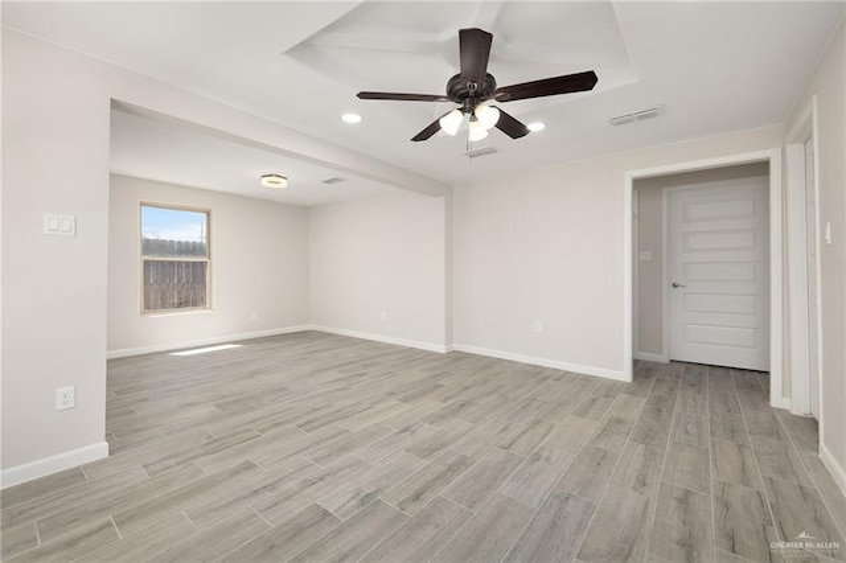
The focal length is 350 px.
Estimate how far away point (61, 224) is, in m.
2.033
